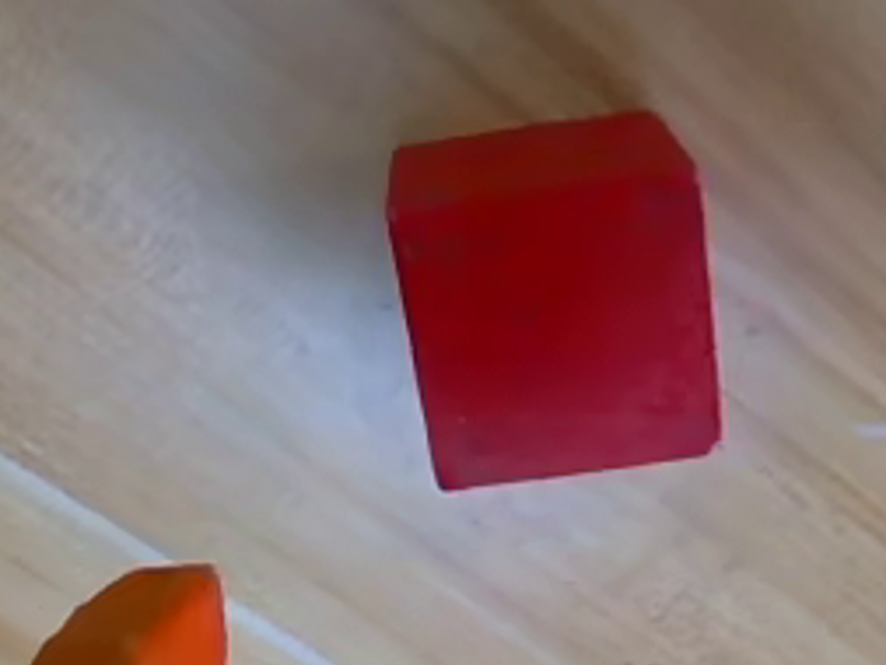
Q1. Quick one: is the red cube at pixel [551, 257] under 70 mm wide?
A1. yep

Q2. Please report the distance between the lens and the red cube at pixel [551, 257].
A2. About 175 mm from the camera.

